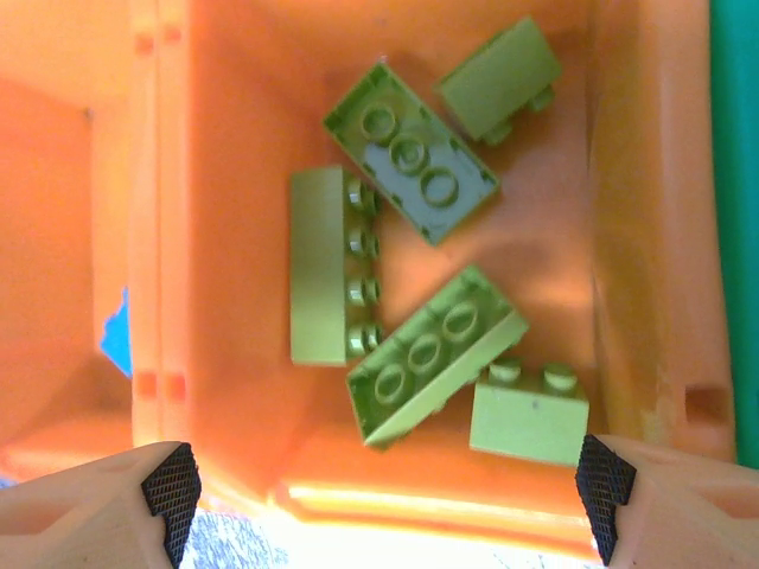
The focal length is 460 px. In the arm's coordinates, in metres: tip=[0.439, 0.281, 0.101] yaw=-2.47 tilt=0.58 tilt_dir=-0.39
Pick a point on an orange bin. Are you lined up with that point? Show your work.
Orange bin: pixel (154, 190)
Where the gripper would land: (436, 411)
Error right in the image ≈ -0.060 m
Error up in the image ≈ 0.062 m
Image right, in the arm's axes = (cos(yaw), sin(yaw)) = (cos(-2.47), sin(-2.47)) = (-0.783, -0.622)
Image up, in the arm's axes = (-sin(yaw), cos(yaw)) = (0.622, -0.783)
Move = error right × image right + error up × image up = -0.060 × (-0.783, -0.622) + 0.062 × (0.622, -0.783) = (0.086, -0.011) m
Goal = tip + move = (0.439, 0.281) + (0.086, -0.011) = (0.525, 0.270) m
Distance to move = √(0.086² + (-0.011)²) = 0.087 m
Lined up (within 0.02 m)? 0.087 ≥ 0.02, so no
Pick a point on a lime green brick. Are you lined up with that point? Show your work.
Lime green brick: pixel (530, 417)
Where the gripper would land: (436, 411)
Error right in the image ≈ 0.027 m
Error up in the image ≈ -0.001 m
Image right, in the arm's axes = (cos(yaw), sin(yaw)) = (cos(-2.47), sin(-2.47)) = (-0.783, -0.622)
Image up, in the arm's axes = (-sin(yaw), cos(yaw)) = (0.622, -0.783)
Move = error right × image right + error up × image up = 0.027 × (-0.783, -0.622) + (-0.001) × (0.622, -0.783) = (-0.022, -0.016) m
Goal = tip + move = (0.439, 0.281) + (-0.022, -0.016) = (0.417, 0.265) m
Distance to move = √((-0.022)² + (-0.016)²) = 0.027 m
Lined up (within 0.02 m)? 0.027 ≥ 0.02, so no
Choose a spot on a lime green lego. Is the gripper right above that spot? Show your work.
Lime green lego: pixel (420, 165)
Where the gripper would land: (436, 411)
Error right in the image ≈ -0.006 m
Error up in the image ≈ 0.080 m
Image right, in the arm's axes = (cos(yaw), sin(yaw)) = (cos(-2.47), sin(-2.47)) = (-0.783, -0.622)
Image up, in the arm's axes = (-sin(yaw), cos(yaw)) = (0.622, -0.783)
Move = error right × image right + error up × image up = -0.006 × (-0.783, -0.622) + 0.080 × (0.622, -0.783) = (0.054, -0.059) m
Goal = tip + move = (0.439, 0.281) + (0.054, -0.059) = (0.493, 0.222) m
Distance to move = √(0.054² + (-0.059)²) = 0.080 m
Lined up (within 0.02 m)? 0.080 ≥ 0.02, so no
